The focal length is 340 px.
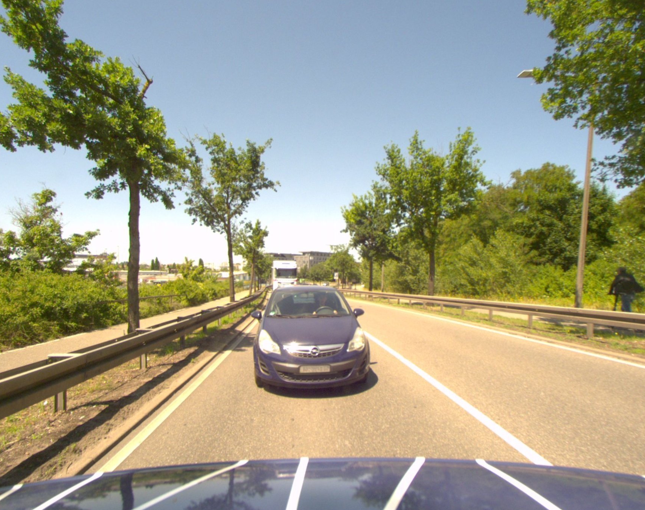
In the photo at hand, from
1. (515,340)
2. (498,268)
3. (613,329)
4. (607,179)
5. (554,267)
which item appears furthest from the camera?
(554,267)

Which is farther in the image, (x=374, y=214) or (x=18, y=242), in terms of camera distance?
(x=374, y=214)

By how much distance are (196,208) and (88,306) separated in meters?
8.57

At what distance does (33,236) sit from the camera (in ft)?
36.5

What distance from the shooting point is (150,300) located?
14348 millimetres

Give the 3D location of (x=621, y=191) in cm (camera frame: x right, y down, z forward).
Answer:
(674, -140, 831)

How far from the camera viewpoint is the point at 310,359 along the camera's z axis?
14.5 feet

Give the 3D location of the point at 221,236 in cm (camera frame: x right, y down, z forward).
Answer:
(-547, -95, 1837)

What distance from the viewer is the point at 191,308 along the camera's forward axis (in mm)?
19886

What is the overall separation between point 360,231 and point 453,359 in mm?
22757

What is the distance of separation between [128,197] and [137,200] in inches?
11.3

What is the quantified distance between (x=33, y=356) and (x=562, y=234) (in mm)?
33686

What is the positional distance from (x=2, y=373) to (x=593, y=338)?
43.0 feet

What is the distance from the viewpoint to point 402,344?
29.0 ft

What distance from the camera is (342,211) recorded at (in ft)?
103

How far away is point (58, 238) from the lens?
12.3 m

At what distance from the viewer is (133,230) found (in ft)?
21.6

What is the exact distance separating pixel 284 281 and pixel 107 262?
657 inches

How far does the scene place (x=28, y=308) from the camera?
8013mm

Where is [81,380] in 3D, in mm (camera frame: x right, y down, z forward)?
(-2495, 1288, 3302)

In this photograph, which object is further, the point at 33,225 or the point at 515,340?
the point at 33,225

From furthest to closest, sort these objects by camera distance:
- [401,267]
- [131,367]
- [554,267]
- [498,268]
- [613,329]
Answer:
[401,267] > [554,267] > [498,268] > [613,329] > [131,367]

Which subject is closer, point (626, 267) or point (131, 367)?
point (131, 367)
